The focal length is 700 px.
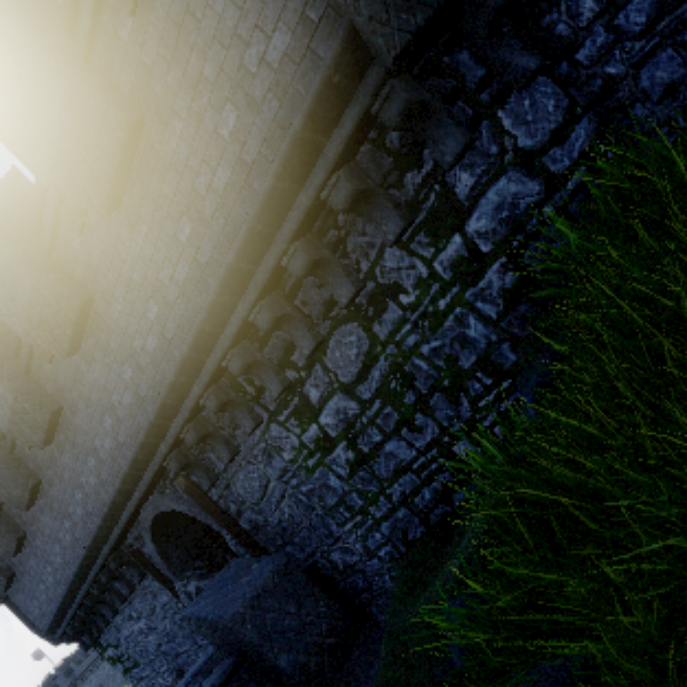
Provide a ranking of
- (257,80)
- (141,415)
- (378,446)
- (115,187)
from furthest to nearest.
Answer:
(141,415)
(378,446)
(115,187)
(257,80)

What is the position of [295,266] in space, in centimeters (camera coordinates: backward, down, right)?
(-780, -77, -53)

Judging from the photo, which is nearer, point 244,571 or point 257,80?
point 257,80

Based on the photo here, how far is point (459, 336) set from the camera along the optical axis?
7525 millimetres

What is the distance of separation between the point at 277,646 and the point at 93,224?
615 centimetres

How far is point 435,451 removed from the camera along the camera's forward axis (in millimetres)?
8463

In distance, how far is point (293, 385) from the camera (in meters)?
9.26

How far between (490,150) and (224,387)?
503 cm

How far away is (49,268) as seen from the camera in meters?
9.72

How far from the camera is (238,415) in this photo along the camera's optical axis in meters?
10.0

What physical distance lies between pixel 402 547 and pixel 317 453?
182cm

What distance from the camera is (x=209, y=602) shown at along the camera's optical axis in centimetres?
1009

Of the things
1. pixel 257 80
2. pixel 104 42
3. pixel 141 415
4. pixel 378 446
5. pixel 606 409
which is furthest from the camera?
pixel 141 415

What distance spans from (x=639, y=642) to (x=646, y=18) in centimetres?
593

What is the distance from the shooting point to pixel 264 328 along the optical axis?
852cm

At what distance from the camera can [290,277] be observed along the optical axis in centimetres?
840

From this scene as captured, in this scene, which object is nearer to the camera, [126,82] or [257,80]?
[257,80]

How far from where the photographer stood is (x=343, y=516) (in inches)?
396

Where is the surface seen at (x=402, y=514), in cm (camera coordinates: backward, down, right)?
(-933, 237, 80)

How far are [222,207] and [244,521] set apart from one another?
5.83 metres

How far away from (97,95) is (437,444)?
523 cm

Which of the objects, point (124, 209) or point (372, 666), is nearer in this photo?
point (124, 209)

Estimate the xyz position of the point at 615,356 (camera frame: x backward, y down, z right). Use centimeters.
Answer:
(-438, 11, 166)
